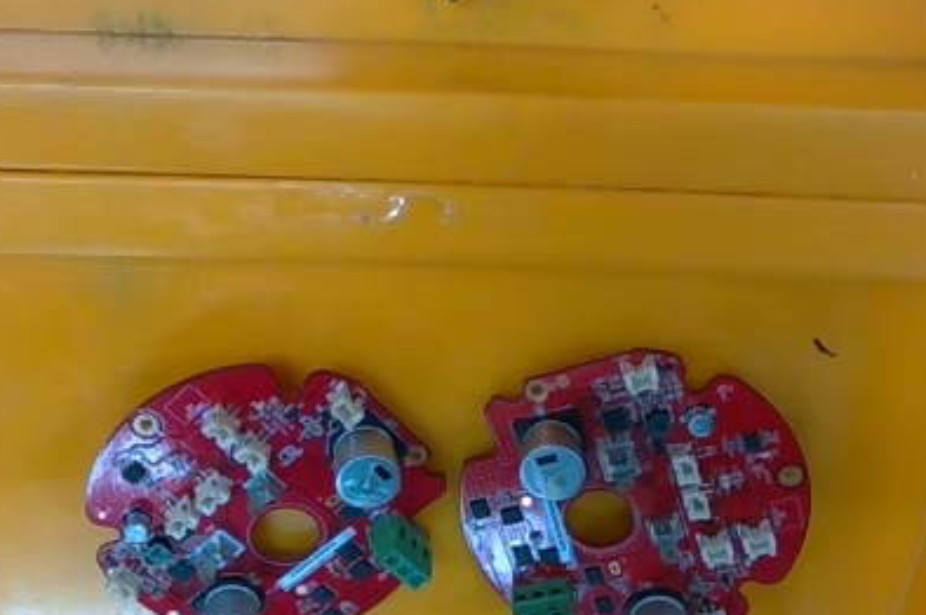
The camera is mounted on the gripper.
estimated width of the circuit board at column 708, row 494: 9.2 cm.
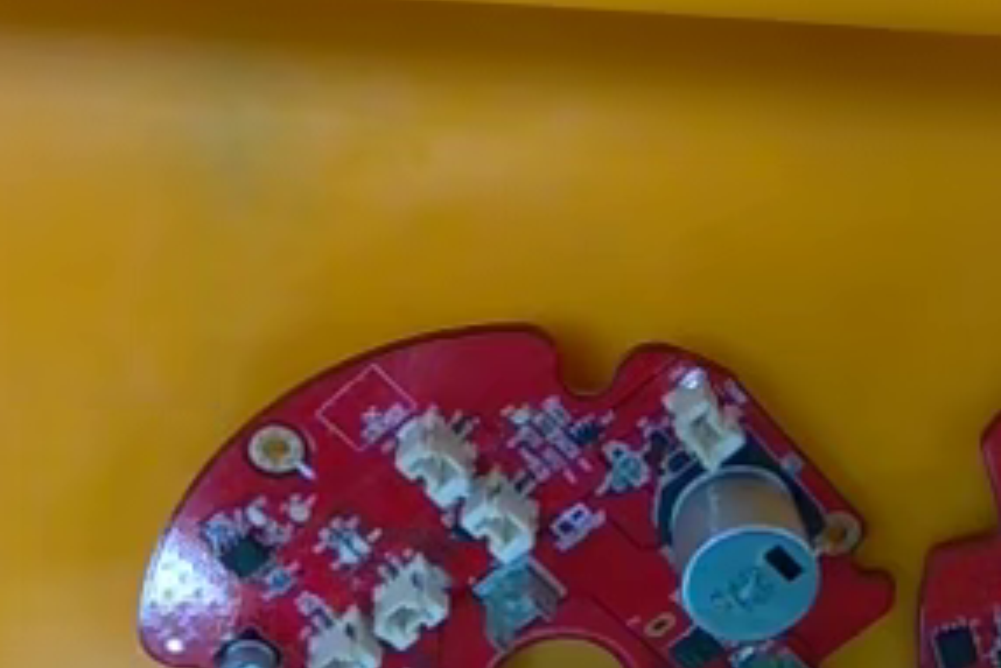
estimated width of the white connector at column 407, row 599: 1.1 cm.
